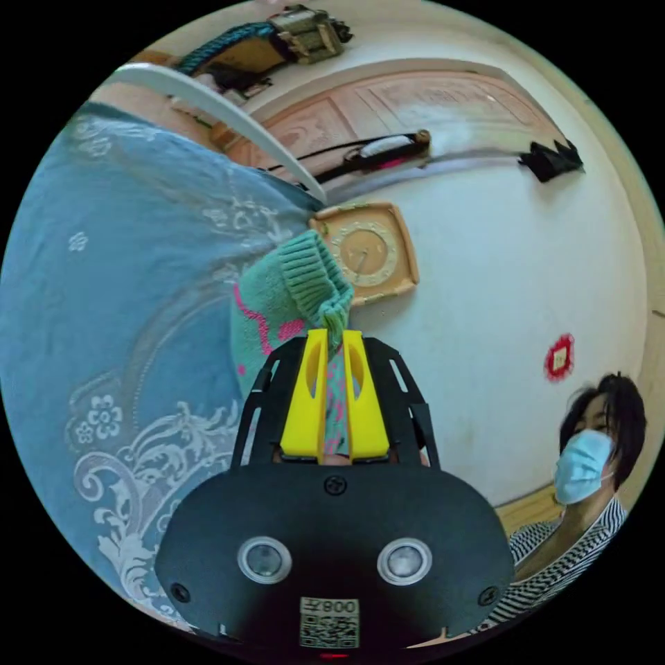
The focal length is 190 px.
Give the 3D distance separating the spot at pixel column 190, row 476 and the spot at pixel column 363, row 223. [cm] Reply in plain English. The estimated distance from the spot at pixel column 363, row 223 to the spot at pixel column 190, row 476 is 92.9 cm.
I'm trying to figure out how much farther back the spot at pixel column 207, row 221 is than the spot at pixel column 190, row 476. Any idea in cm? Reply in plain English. The distance from the camera to the spot at pixel column 207, row 221 exceeds that to the spot at pixel column 190, row 476 by 9.4 cm.
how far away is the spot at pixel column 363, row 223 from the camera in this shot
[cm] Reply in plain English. The estimated depth of the spot at pixel column 363, row 223 from the camera is 73.1 cm.
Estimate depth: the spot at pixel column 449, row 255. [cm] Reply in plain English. Measured from the camera, the spot at pixel column 449, row 255 is 83.9 cm away.
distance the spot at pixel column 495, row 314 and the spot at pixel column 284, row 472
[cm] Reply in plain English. Measured in 3D, the distance from the spot at pixel column 495, row 314 to the spot at pixel column 284, row 472 is 122.2 cm.
